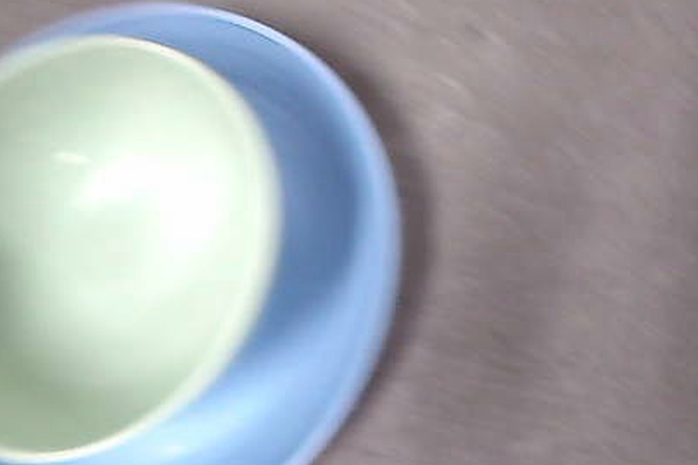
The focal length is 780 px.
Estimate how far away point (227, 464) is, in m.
0.27
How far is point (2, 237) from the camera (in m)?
0.29
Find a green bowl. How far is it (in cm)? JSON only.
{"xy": [73, 242], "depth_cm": 29.8}
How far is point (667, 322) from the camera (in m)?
0.25
